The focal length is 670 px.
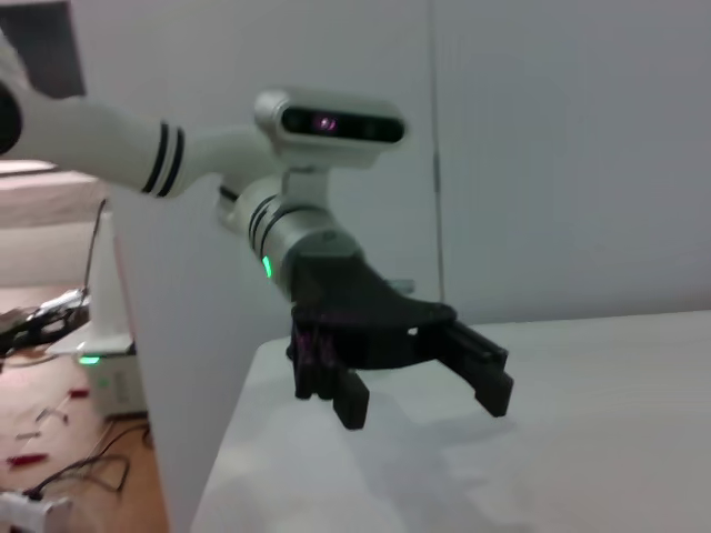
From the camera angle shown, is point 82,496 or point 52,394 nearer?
point 82,496

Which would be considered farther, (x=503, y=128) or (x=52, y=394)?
(x=52, y=394)

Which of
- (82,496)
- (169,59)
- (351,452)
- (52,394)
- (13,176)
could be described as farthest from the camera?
(13,176)

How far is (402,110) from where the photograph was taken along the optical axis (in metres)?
0.716

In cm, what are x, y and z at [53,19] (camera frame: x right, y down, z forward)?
(-161.9, -130.7, 355.8)

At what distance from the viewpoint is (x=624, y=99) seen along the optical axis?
2.332ft

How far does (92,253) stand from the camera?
1924 millimetres

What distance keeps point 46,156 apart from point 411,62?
0.421 m

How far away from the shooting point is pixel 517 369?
0.650 meters

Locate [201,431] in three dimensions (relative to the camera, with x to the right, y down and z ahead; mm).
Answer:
(-200, 203, 840)

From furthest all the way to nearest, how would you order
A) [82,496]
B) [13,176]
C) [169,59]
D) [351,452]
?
[13,176] → [82,496] → [169,59] → [351,452]

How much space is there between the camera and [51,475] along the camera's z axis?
1.668 m

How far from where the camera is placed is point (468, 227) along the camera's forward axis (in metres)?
0.753

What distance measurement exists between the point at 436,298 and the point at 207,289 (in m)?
0.267

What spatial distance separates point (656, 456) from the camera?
0.496 metres

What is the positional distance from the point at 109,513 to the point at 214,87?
1.170m

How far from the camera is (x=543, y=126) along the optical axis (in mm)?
720

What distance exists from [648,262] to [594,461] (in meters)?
0.345

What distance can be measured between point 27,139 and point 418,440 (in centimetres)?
34.6

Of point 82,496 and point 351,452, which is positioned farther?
point 82,496

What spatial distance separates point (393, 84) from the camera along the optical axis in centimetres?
70.9

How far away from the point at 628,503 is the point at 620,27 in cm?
47.8

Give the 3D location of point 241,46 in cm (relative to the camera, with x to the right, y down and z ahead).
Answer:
(-12.6, -23.2, 70.6)
